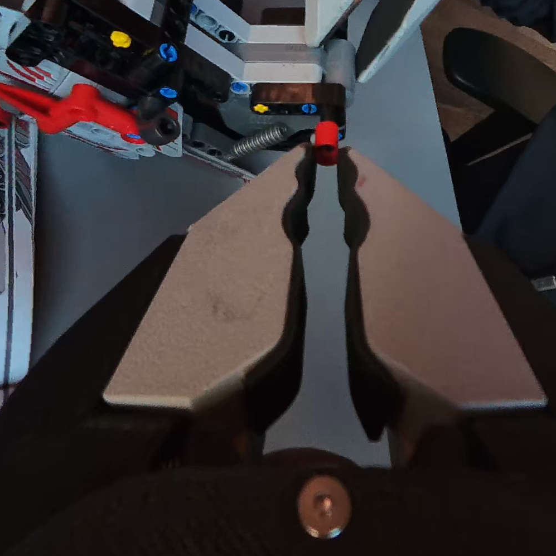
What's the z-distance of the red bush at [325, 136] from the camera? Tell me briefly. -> From the lens, the red bush at [325, 136] is about 0.133 m away.
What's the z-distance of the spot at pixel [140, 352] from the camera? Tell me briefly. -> From the lens, the spot at pixel [140, 352] is about 0.078 m away.
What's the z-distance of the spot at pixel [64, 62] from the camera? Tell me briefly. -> From the lens, the spot at pixel [64, 62] is about 0.112 m away.
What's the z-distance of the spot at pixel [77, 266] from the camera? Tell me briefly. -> From the lens, the spot at pixel [77, 266] is about 0.172 m away.
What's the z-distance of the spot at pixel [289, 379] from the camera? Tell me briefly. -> From the lens, the spot at pixel [289, 379] is about 0.079 m away.
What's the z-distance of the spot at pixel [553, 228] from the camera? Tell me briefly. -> From the lens, the spot at pixel [553, 228] is about 0.296 m away.
